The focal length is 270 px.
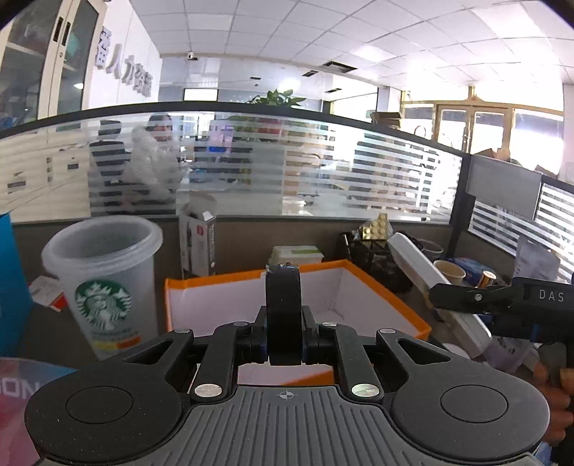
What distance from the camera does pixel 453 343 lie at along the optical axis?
400 mm

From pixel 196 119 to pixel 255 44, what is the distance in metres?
4.11

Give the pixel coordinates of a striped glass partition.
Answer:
(323, 169)

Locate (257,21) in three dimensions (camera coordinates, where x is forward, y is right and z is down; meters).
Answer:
(2.460, -0.388, -2.848)

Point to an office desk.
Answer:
(41,337)

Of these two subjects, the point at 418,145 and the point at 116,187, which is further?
the point at 418,145

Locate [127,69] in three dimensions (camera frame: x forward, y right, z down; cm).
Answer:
(213.2, -183.3, -203.6)

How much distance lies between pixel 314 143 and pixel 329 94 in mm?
5260

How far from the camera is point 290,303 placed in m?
0.10

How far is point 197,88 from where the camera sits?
160.41 inches

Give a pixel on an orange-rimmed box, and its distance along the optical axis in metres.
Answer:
(215,283), 0.354 metres

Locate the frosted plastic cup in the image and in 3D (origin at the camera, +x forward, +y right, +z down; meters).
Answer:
(104, 283), at (0.231, -0.193, 0.038)

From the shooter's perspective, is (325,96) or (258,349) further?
(325,96)

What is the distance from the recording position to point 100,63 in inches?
56.46

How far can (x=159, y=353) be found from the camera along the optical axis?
0.258 feet

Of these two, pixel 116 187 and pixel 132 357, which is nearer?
pixel 132 357

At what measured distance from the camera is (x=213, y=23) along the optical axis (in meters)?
2.45

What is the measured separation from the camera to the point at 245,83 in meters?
4.31

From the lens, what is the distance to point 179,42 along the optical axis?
2980 mm

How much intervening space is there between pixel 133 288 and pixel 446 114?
5312mm

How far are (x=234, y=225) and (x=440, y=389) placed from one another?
0.49 meters
